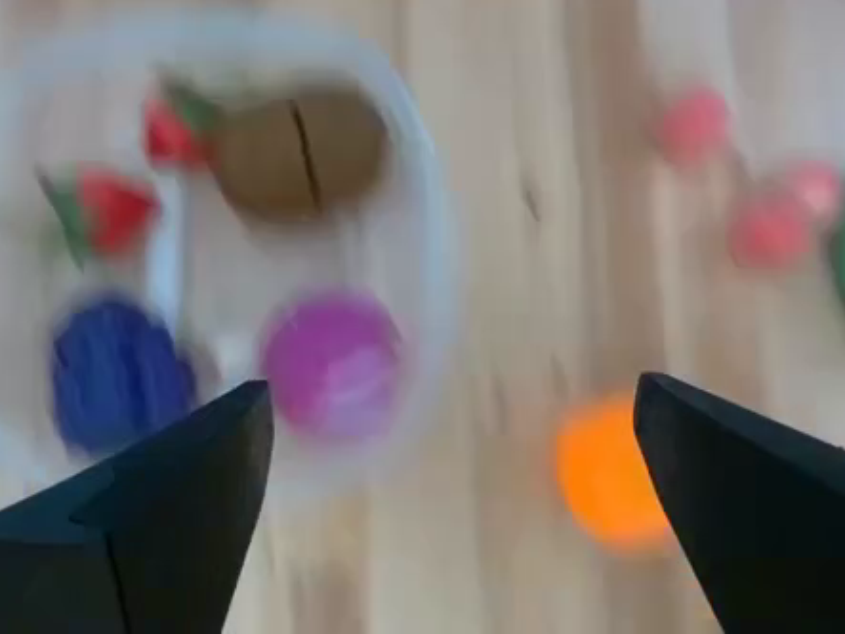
left or right the red strawberry located at (107, 207) ... left
fingertip distance (the ball located at (332, 348)) (inches) ... 4
